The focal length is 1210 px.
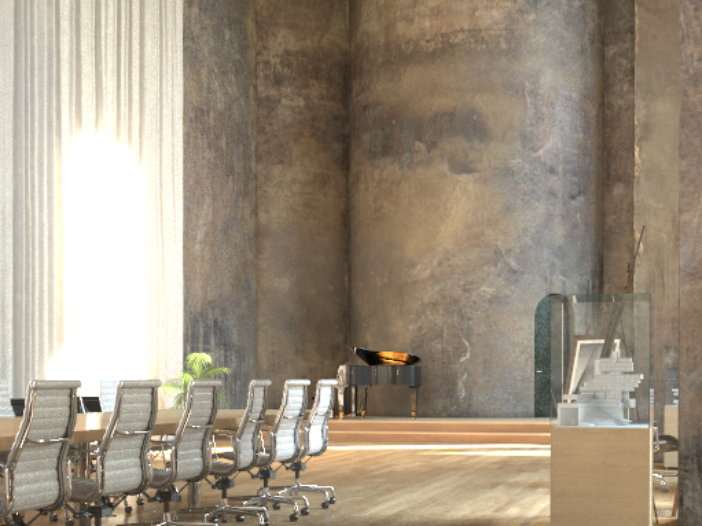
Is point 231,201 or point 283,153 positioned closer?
point 231,201

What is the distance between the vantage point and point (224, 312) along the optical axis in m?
21.9

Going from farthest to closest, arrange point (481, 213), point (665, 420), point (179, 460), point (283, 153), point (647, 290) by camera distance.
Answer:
1. point (283, 153)
2. point (481, 213)
3. point (647, 290)
4. point (665, 420)
5. point (179, 460)

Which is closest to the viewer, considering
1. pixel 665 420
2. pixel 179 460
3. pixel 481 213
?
pixel 179 460

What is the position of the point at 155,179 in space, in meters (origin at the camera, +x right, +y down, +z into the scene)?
(-3.03, -1.28, 18.86)

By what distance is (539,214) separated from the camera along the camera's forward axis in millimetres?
22506

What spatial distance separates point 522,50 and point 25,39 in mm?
10392

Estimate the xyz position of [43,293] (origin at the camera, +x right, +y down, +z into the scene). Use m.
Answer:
(-3.93, 0.38, 15.32)

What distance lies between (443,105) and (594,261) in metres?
4.11

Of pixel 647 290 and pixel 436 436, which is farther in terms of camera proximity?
pixel 436 436

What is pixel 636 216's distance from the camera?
15231 millimetres

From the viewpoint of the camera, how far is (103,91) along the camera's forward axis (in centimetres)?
1713

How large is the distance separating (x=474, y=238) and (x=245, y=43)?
575cm

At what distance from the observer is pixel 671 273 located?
15055 mm

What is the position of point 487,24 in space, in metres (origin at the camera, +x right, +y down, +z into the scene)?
(2.45, -4.29, 22.70)

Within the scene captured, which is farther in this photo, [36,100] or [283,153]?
[283,153]

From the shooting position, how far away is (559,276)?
2257cm

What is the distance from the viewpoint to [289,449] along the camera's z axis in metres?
8.89

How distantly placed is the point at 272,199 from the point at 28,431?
18.8 metres

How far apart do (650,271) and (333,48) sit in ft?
37.4

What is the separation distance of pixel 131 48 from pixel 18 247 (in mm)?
4549

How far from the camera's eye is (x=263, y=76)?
24.0 metres

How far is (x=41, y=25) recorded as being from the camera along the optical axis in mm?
15670
